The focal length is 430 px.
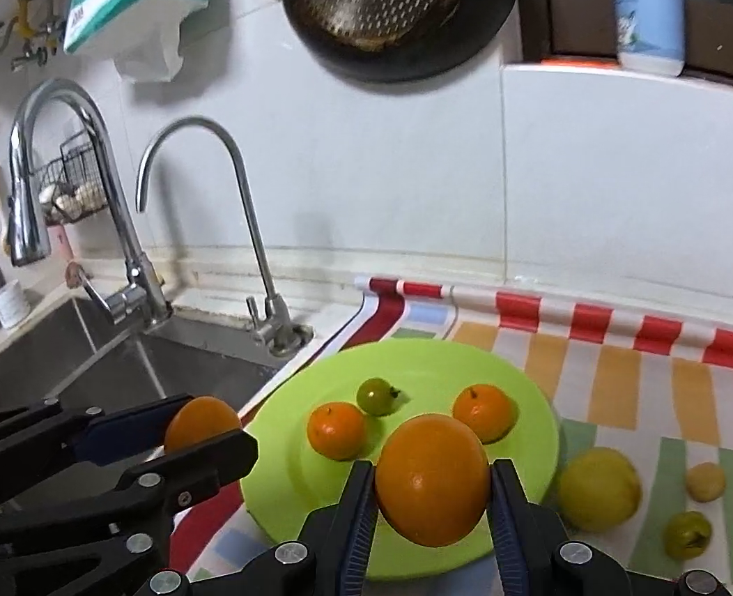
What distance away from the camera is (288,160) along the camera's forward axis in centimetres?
47.6

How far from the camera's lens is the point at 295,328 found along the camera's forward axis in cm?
48.9

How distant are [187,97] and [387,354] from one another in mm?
441

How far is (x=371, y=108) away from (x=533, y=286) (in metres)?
0.235

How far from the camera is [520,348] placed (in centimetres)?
37.5

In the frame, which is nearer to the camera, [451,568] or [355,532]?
[355,532]

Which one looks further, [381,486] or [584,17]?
[584,17]

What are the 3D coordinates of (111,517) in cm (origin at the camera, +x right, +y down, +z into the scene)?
(-7.1, 5.4, 8.9)

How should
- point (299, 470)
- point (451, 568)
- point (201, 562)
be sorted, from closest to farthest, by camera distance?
point (451, 568), point (201, 562), point (299, 470)

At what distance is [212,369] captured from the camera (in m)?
0.471

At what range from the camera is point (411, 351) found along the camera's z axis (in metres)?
0.369

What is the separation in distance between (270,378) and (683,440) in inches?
15.13

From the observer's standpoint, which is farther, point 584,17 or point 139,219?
point 139,219

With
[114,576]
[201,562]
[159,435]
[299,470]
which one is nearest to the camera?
[114,576]

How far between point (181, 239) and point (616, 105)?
0.619 m

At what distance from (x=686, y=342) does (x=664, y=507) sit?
0.177 m

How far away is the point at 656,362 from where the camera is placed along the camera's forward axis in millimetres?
320

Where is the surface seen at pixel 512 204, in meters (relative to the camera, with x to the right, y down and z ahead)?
(0.131, -0.088, 0.372)

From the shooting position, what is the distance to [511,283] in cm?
40.0

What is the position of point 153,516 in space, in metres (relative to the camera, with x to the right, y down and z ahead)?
(-0.062, 0.058, 0.099)

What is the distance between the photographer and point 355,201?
458mm

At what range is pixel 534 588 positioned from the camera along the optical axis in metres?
0.061

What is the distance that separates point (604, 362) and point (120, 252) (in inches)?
34.08
